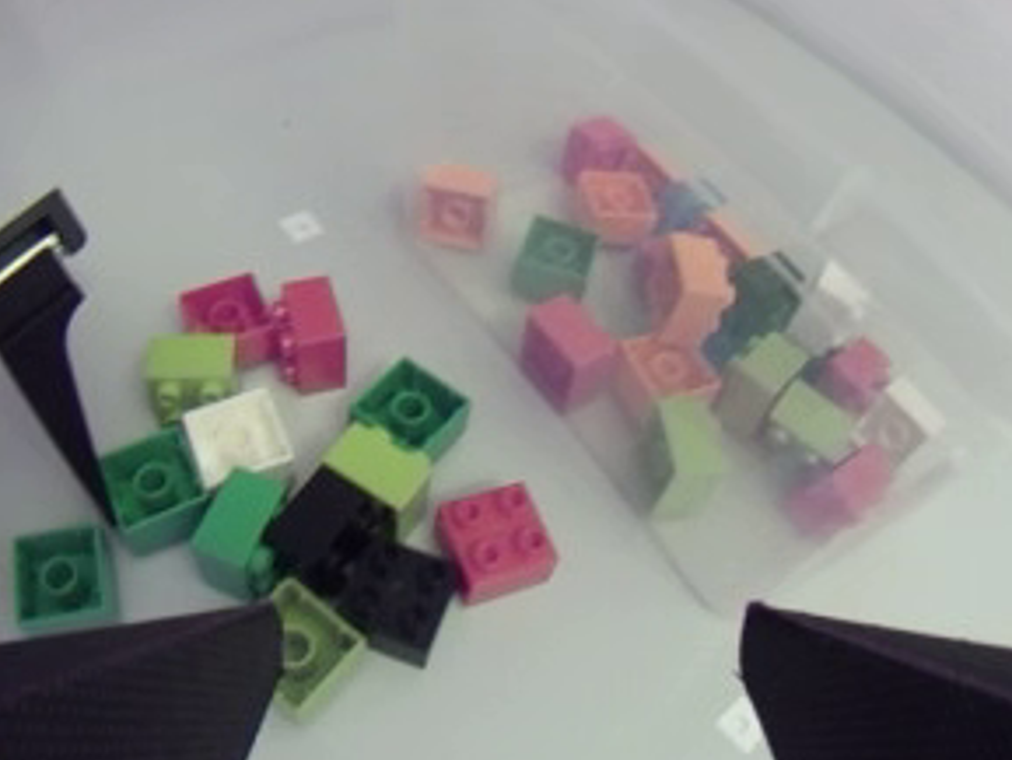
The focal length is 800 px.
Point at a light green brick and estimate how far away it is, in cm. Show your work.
Location: (369, 460)
Edge pixels: (343, 432), (426, 507)
Apparent size = sqrt((426 - 343)^2 + (507 - 432)^2) = 112 px
Physical size ≈ 3.7 cm
Distance = focal length * physical size / apparent size = 800 * 3.7 / 112 = 26.4 cm
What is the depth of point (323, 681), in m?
0.218
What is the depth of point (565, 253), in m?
0.259
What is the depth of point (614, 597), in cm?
27.6
